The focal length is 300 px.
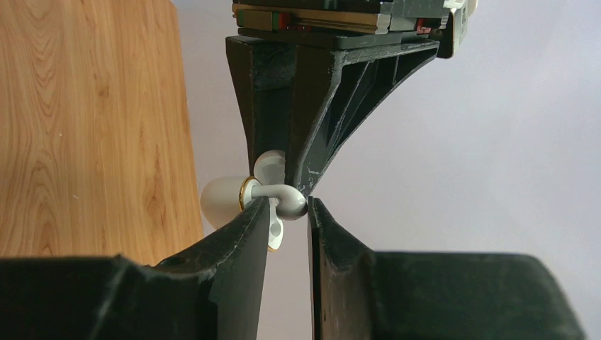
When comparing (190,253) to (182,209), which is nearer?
(190,253)

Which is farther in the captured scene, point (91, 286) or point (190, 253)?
point (190, 253)

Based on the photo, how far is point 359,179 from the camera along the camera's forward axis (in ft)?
1.873

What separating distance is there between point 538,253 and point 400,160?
28.2cm

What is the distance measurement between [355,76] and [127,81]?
0.417 metres

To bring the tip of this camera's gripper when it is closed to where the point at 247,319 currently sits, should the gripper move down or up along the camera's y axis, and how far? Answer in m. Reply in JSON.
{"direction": "down", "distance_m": 0.032}

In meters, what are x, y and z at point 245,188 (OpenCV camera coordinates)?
(-0.025, 0.010, 0.144)

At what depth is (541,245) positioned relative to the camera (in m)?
0.524

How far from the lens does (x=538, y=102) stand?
550 mm

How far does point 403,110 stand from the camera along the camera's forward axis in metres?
0.575

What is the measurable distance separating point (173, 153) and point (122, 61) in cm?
16.5

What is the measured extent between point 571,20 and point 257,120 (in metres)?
0.714

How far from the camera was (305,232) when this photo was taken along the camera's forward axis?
1.877 ft

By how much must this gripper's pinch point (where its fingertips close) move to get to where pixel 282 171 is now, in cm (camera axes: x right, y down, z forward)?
(-0.2, -1.6, 0.4)

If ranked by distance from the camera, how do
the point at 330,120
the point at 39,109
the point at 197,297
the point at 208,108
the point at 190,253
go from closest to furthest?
1. the point at 197,297
2. the point at 190,253
3. the point at 330,120
4. the point at 39,109
5. the point at 208,108

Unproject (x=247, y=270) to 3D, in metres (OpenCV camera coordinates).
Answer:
(-0.016, 0.033, 0.099)

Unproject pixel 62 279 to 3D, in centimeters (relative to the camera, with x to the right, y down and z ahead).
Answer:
(-2.5, 1.2, 3.2)

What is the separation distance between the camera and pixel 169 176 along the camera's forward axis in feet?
1.655

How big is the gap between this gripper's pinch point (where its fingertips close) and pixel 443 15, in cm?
12.8

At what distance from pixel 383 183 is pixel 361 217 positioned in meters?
0.074

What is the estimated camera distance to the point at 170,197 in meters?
0.496

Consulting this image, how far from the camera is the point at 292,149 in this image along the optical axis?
14.0 centimetres

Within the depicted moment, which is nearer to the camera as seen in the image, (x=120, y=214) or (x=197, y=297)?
(x=197, y=297)

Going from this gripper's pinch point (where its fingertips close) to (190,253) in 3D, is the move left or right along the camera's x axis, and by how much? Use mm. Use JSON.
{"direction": "left", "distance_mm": 23}

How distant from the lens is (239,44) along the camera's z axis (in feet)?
0.468

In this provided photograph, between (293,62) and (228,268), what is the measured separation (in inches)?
4.51

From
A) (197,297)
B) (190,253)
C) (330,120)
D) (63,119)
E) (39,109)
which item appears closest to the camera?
(197,297)
